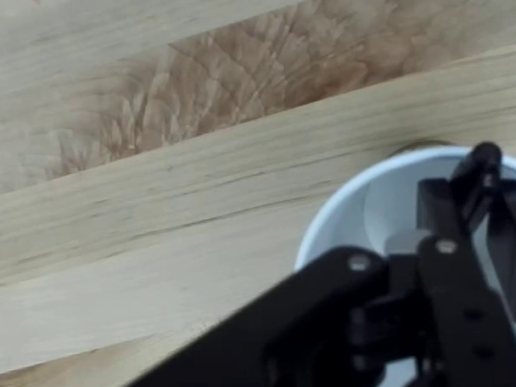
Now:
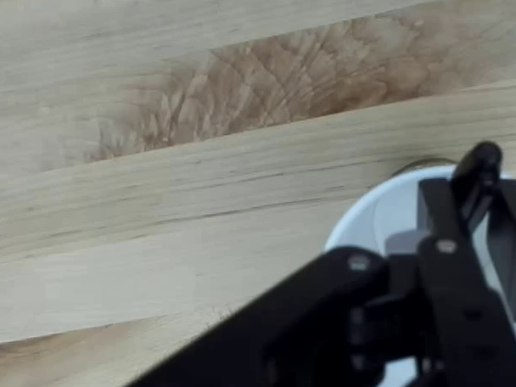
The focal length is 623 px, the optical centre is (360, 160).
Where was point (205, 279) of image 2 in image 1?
[192, 293]
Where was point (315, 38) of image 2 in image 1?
[282, 20]
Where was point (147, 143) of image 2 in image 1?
[112, 153]
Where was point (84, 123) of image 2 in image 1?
[41, 137]
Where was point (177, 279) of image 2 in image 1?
[162, 295]
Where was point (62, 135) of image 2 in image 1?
[19, 152]
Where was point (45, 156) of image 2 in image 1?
[4, 176]
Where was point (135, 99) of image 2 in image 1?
[93, 106]
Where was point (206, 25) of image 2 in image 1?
[161, 16]
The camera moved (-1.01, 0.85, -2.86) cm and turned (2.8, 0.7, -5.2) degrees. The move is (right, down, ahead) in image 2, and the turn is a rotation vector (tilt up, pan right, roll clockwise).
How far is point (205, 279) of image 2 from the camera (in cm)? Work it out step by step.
In image 1: (192, 293)
Lens distortion: small
Corrected for the turn = (192, 293) rotated by (-2.8, -0.7, 5.2) degrees = (169, 309)
Disparity in x = 169 − 205 = -36 px
Pixels from centre = 169 − 360 = -191 px
Depth = (focal length × move right − pixels from centre × move ahead) / disparity = (623 × (-1.01) − (-191) × (-2.86)) / (-36) = (-629.23 − 546.26) / (-36) = -1175.49 / (-36) = 32.7 cm
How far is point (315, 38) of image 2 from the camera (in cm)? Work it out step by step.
In image 1: (282, 20)
Lens distortion: small
Corrected for the turn = (282, 20) rotated by (-2.8, -0.7, 5.2) degrees = (287, 45)
Disparity in x = 287 − 315 = -28 px
Pixels from centre = 287 − 360 = -73 px
Depth = (focal length × move right − pixels from centre × move ahead) / disparity = (623 × (-1.01) − (-73) × (-2.86)) / (-28) = (-629.23 − 208.78) / (-28) = -838.01 / (-28) = 29.9 cm
